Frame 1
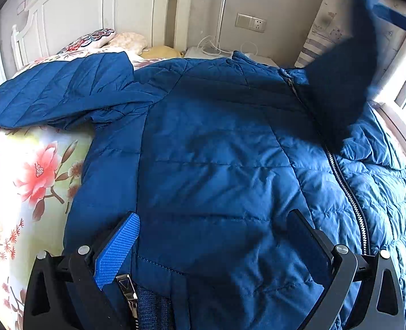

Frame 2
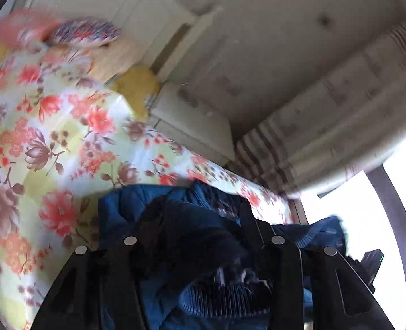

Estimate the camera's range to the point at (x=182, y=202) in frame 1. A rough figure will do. 5in
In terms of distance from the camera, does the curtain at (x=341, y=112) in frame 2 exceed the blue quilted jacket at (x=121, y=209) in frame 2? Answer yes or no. yes
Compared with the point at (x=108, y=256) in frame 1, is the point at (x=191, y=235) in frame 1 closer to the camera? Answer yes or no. no
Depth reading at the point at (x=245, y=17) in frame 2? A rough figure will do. 27in
